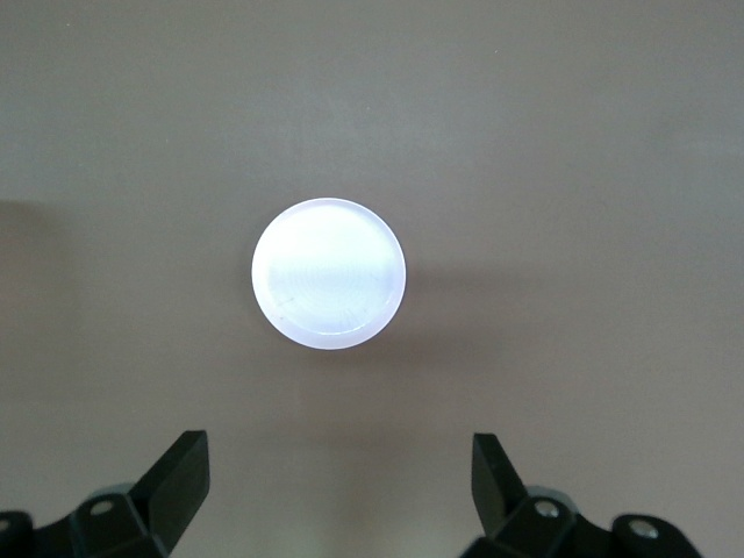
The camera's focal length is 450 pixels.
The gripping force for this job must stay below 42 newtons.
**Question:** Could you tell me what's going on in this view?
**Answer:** A bright white, round, shallow disc-like object sits alone against a plain grey surface with soft shadows. Two black gripper fingers reach in from the bottom corners, and neither is touching it.

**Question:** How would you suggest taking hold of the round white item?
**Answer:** Gently, by opposite sides of its rim

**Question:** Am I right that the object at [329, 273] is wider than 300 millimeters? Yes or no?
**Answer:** No.

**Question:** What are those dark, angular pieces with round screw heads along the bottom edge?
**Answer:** The gripper's fingers

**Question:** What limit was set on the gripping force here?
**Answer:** Below 42 newtons

